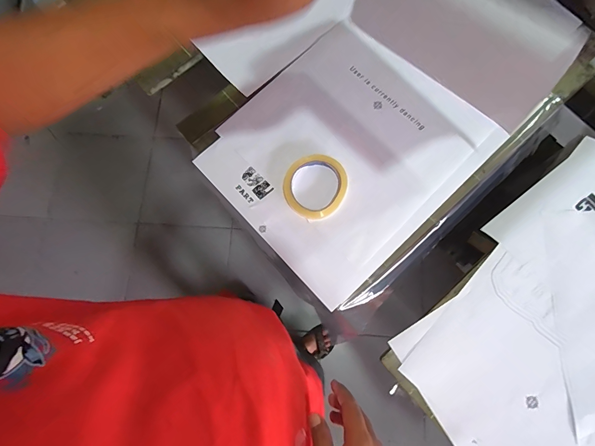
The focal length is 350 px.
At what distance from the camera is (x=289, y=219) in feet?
1.77

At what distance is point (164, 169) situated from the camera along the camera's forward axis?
5.169 ft

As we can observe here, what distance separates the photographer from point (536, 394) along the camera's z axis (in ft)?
1.50

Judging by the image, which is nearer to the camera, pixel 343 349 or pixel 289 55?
pixel 289 55

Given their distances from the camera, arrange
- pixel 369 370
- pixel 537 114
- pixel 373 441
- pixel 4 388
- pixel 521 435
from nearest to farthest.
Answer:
pixel 4 388, pixel 373 441, pixel 521 435, pixel 537 114, pixel 369 370

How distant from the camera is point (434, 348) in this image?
482mm

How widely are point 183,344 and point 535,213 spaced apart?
20.24 inches

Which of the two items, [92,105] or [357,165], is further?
[92,105]

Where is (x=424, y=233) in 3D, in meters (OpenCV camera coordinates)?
(0.195, 0.016, 0.523)

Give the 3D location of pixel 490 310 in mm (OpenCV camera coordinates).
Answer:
(278, 125, 485)

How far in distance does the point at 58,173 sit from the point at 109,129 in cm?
30.0

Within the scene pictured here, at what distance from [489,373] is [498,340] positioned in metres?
0.05

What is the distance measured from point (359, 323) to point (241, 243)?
568mm

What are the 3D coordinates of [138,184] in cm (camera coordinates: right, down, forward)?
(-70.5, -17.2, 160.3)

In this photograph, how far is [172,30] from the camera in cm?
27.9

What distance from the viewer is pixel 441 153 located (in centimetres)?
54.1

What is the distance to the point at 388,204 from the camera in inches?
20.97

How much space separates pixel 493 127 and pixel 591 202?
7.24 inches

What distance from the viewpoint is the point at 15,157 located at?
159.9 cm

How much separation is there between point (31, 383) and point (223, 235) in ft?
4.22

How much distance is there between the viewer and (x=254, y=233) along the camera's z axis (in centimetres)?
144.6

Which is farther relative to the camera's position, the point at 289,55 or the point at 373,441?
the point at 289,55

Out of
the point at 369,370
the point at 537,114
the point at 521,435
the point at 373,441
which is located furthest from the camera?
the point at 369,370
